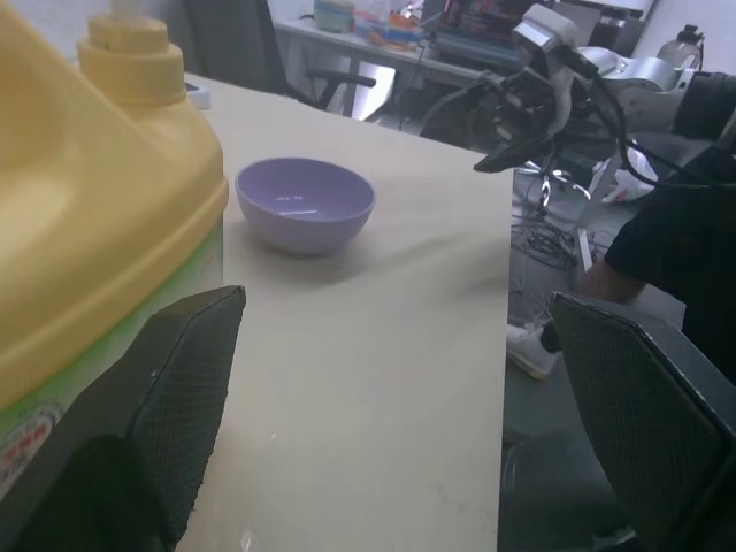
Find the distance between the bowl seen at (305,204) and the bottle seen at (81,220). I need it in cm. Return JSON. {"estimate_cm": 37.7}
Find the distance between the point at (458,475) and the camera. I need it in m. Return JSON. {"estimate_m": 0.250}
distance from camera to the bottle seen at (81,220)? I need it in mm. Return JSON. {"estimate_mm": 96}
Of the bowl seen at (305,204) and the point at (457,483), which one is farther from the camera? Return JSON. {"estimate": "bowl seen at (305,204)"}
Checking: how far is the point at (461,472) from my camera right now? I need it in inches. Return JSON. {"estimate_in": 10.0}
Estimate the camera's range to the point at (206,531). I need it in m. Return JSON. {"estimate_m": 0.203}
